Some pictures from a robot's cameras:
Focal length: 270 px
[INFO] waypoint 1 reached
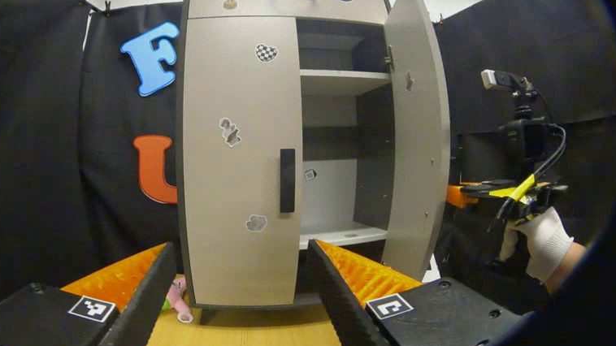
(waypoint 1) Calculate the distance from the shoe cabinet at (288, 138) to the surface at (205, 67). It's about 24.3 centimeters.
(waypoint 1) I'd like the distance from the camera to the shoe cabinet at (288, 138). Maybe 52.5 centimeters.
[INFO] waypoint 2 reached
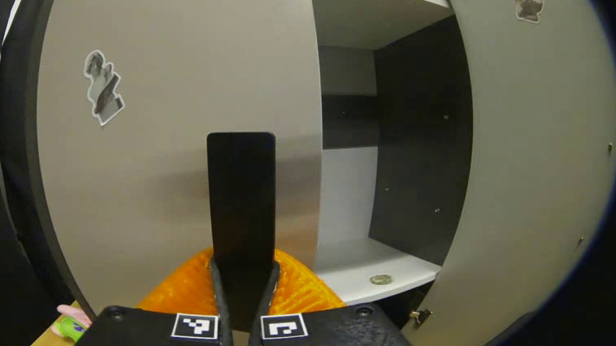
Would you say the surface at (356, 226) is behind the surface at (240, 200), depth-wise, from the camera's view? yep
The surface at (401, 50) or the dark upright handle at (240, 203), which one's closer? The dark upright handle at (240, 203).
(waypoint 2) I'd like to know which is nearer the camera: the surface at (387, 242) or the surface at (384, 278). The nearer one is the surface at (384, 278).
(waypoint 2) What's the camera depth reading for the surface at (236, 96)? I'd say 18.0 centimeters.
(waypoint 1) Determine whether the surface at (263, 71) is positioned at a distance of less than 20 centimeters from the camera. nope
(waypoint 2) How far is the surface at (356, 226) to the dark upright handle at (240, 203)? It comes to 47.9 centimeters.
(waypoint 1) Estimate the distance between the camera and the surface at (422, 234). Close to 45.3 centimeters.
